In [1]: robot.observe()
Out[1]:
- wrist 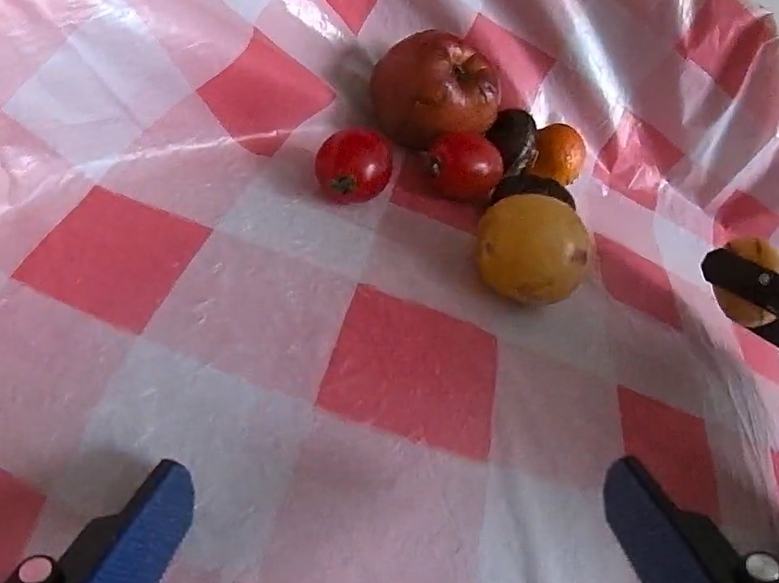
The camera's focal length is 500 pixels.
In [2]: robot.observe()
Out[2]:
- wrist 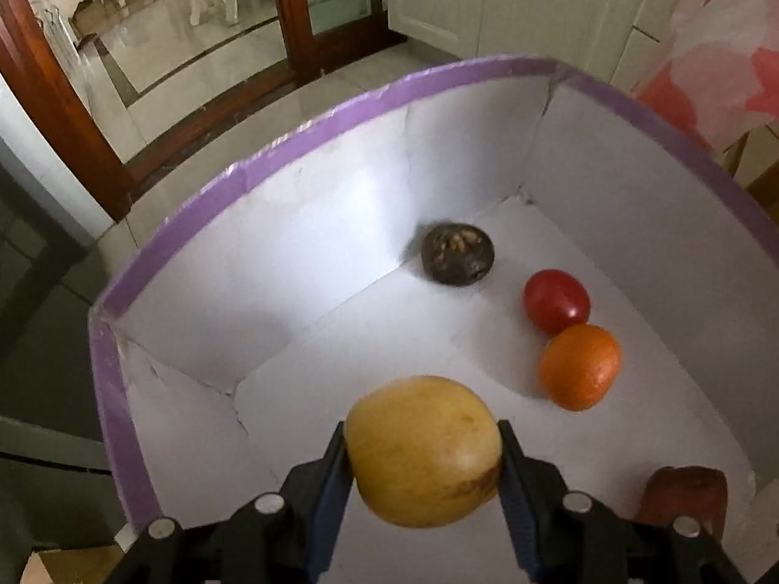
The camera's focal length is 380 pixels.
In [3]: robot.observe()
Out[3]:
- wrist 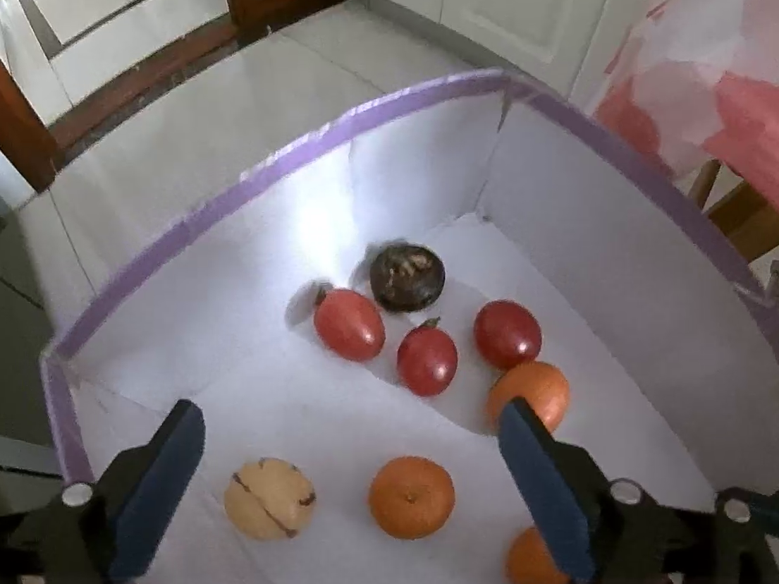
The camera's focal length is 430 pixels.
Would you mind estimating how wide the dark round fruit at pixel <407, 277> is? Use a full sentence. To fit around the dark round fruit at pixel <407, 277>, the fingers should spread 43 millimeters.
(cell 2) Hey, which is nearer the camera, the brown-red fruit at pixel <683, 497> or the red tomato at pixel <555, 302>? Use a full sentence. Comparing the brown-red fruit at pixel <683, 497> and the red tomato at pixel <555, 302>, the smaller distance from the camera belongs to the brown-red fruit.
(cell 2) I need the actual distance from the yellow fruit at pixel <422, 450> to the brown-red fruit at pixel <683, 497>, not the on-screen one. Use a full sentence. distance from the yellow fruit at pixel <422, 450> to the brown-red fruit at pixel <683, 497> is roughly 140 millimeters
